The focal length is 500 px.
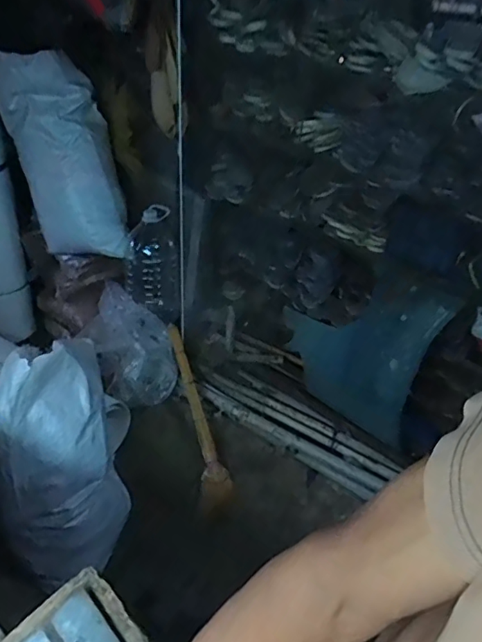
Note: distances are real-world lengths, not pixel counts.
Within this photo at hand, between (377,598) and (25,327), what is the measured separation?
202.9 centimetres

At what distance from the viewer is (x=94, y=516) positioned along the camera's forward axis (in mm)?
1355

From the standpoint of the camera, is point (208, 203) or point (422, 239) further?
point (208, 203)

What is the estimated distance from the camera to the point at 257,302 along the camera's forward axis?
1.822 meters

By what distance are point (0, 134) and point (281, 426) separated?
1454 mm

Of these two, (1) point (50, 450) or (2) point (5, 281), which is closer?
(1) point (50, 450)

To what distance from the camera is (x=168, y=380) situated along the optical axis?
175.6 centimetres

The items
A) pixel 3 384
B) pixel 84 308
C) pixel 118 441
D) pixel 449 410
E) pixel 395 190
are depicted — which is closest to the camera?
pixel 3 384

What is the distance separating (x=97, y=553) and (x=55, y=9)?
1757 mm

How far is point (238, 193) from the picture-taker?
1.565 metres

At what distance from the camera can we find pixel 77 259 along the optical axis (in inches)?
73.87

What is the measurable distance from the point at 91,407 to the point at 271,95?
3.139ft

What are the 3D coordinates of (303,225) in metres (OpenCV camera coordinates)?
(0.186, -0.285, 1.489)

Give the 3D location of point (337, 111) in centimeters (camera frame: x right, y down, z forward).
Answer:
(24.0, -52.2, 124.0)

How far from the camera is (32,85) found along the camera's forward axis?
5.521 feet

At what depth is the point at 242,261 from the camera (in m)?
1.757

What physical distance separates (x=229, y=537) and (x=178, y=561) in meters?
0.178

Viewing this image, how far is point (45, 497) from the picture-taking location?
1234 millimetres

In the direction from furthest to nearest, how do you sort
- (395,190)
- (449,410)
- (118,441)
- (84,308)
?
(84,308), (118,441), (449,410), (395,190)

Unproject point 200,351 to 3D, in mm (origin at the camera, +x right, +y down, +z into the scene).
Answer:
(-152, 115, 1884)

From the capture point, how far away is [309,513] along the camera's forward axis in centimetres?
159.9

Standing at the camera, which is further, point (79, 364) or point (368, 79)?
point (79, 364)

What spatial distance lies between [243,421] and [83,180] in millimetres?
1017
